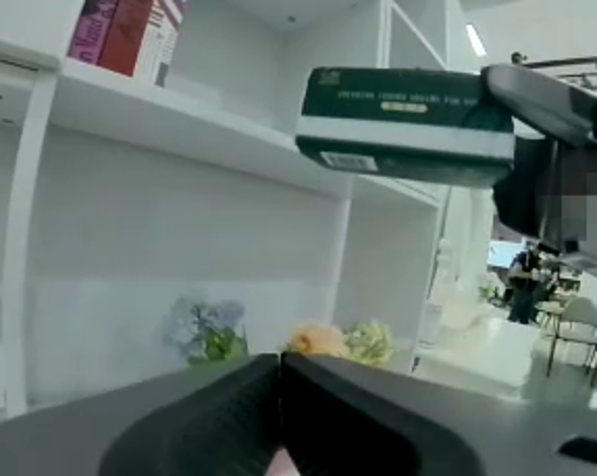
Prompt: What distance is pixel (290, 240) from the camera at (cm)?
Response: 70.3 cm

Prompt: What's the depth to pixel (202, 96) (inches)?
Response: 19.4 in

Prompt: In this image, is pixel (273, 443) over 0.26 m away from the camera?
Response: no

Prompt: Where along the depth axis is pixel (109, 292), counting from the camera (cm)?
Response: 44.7 cm

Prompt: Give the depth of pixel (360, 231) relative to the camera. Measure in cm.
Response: 80.3 cm

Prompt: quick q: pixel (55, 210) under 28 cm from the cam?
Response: no

